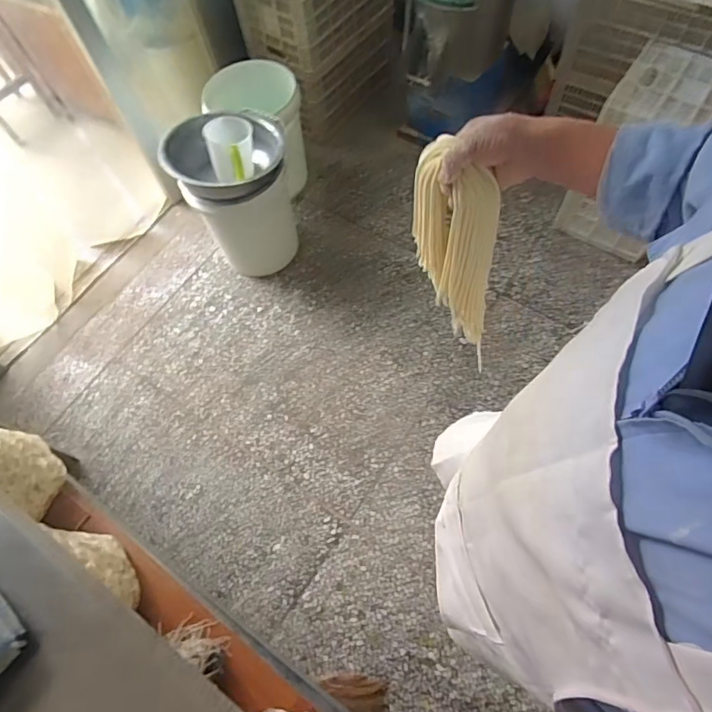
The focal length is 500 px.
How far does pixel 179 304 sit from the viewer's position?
1.720 m

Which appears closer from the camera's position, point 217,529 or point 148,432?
point 217,529

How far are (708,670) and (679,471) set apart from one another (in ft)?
0.250

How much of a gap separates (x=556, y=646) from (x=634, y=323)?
0.206 metres

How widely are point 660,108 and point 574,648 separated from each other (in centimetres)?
147.0

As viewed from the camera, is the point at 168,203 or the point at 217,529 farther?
the point at 168,203

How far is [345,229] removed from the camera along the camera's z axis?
1833 millimetres

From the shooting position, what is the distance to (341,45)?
1.829m

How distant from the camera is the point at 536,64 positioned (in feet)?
6.404

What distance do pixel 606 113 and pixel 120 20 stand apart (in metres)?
1.433

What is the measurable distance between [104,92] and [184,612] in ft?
5.222

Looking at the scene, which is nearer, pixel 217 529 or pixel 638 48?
pixel 217 529

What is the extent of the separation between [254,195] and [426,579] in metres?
1.149

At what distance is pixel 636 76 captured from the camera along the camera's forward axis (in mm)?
1352

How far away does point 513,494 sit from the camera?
1.177 feet

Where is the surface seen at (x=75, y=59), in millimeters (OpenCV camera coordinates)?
(-848, -896, 1505)

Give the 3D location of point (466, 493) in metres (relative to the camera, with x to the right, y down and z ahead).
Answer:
(0.117, 0.145, 0.524)

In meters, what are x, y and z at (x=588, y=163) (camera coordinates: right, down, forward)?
(0.231, -0.191, 0.494)

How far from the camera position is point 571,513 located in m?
0.271

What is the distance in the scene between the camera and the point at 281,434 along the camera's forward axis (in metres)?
1.474

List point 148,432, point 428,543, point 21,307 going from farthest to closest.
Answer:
1. point 21,307
2. point 148,432
3. point 428,543

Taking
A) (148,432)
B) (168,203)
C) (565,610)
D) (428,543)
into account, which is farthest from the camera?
(168,203)

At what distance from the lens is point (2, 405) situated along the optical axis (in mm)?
1599
